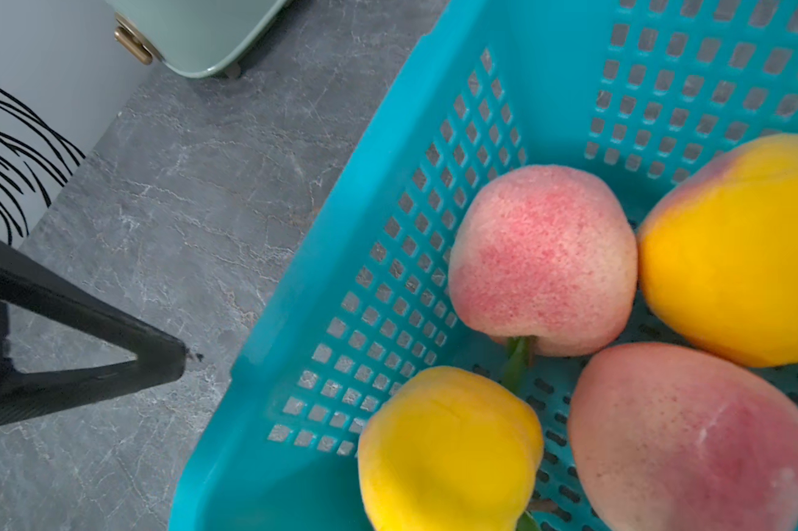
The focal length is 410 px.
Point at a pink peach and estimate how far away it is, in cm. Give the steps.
Location: (543, 261)
Edge pixels: (459, 229), (635, 286)
Size in pixels = √((635 - 459)² + (286 - 229)²) = 185 px
True size ≈ 6.9 cm
Depth = focal length × true size / size in pixels = 410 × 6.9 / 185 = 15.3 cm
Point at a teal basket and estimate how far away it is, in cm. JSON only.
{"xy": [616, 66], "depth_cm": 17.4}
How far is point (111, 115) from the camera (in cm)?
44.8
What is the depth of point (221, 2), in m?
0.303
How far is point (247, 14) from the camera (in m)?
0.317
